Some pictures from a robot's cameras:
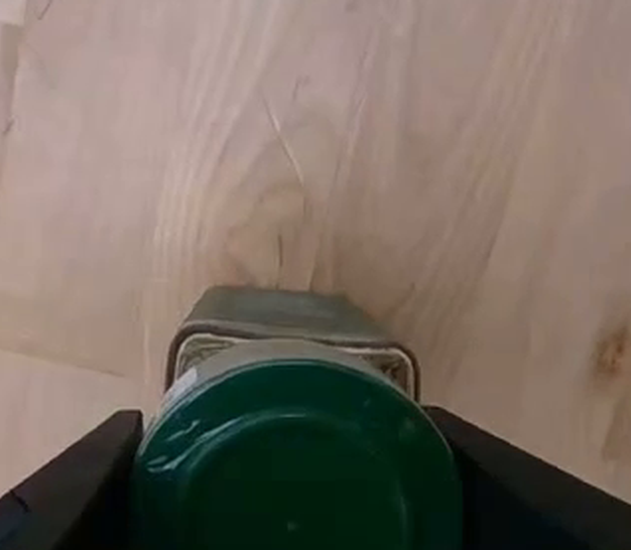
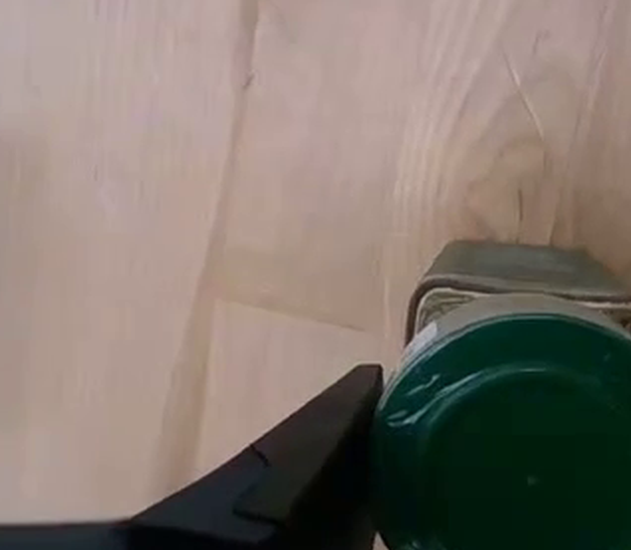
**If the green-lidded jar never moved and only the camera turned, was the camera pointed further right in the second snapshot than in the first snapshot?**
No

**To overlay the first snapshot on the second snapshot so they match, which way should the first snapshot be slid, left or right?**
Right

